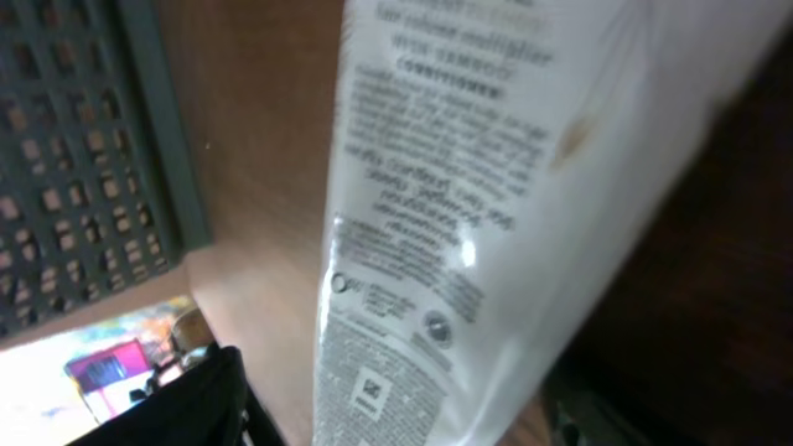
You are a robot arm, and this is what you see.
Operator check: the tube located at 524,105 left or right of TCP? Use a full sentence.

In this image, the tube located at 524,105 sits on the gripper's right.

Tell me whether the hand should shift up or down, as the wrist camera sees it, to point at the tube located at 524,105. Use a full sentence.

The gripper, to aim squarely at the tube located at 524,105, must move in the image up.

